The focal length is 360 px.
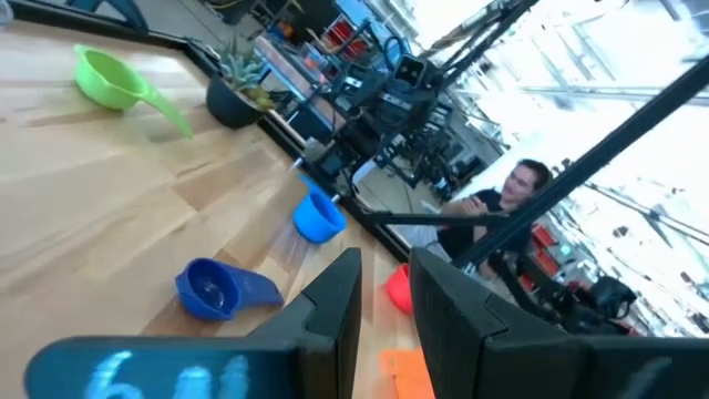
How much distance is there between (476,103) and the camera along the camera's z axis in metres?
4.35

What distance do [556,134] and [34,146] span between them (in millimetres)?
4635

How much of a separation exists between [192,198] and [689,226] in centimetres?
438.7

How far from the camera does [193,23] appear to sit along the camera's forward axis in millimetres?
3905

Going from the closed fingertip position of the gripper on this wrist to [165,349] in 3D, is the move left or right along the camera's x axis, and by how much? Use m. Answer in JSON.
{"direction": "left", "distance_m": 0.029}

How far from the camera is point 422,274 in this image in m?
0.09

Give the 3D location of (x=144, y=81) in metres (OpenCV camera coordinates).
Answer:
(-0.250, -0.143, 0.419)

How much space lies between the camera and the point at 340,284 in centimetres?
7.9

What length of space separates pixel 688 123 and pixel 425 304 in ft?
13.91

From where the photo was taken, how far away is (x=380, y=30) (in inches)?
175.04

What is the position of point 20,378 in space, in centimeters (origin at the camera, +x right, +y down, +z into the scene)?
(-17.0, 8.9, 18.1)

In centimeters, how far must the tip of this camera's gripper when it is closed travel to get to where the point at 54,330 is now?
21.6

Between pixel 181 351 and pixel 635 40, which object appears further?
pixel 635 40

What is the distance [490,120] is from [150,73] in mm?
4262

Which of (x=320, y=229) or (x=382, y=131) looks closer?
(x=320, y=229)

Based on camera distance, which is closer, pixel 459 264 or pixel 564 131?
pixel 459 264

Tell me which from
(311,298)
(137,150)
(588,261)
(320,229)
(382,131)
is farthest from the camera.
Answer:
(588,261)

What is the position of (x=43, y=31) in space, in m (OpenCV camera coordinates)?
(-0.350, -0.191, 0.397)

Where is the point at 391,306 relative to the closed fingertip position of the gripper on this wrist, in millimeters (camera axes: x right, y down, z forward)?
(47, 152, 484)

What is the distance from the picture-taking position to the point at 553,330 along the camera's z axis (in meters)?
0.06

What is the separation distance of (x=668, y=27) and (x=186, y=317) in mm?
3898

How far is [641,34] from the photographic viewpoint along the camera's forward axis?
9.982ft

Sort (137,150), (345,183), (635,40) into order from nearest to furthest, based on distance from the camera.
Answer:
1. (137,150)
2. (345,183)
3. (635,40)

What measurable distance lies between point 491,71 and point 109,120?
454.0 cm

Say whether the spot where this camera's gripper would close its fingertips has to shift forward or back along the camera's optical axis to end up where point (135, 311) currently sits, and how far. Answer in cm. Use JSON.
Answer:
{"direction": "forward", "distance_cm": 14.1}

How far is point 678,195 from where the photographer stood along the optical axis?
135.97 inches

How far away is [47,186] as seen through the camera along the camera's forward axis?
0.875 ft
